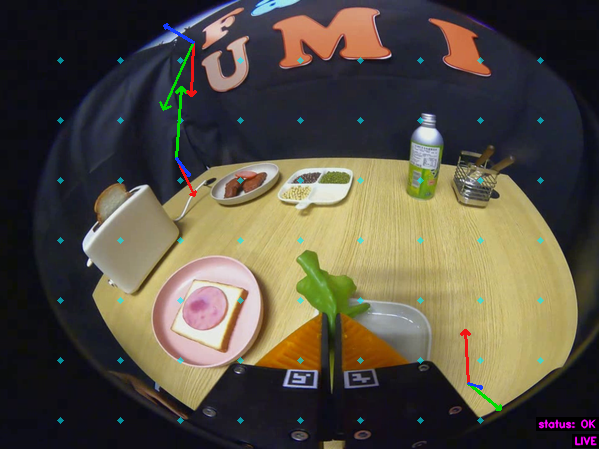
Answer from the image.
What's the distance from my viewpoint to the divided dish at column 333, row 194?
414 mm
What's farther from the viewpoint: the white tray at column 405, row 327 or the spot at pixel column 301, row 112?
the spot at pixel column 301, row 112
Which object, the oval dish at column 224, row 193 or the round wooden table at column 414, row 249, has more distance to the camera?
the oval dish
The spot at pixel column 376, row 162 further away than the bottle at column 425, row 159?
yes
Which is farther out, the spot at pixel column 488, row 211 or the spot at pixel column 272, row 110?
the spot at pixel column 272, row 110
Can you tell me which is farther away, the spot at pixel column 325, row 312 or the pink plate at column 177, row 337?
the pink plate at column 177, row 337
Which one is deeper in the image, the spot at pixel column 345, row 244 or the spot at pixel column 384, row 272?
the spot at pixel column 345, row 244
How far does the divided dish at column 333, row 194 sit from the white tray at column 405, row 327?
315 mm
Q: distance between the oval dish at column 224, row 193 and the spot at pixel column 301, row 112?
419 mm
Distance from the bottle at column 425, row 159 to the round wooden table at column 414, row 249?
185 mm
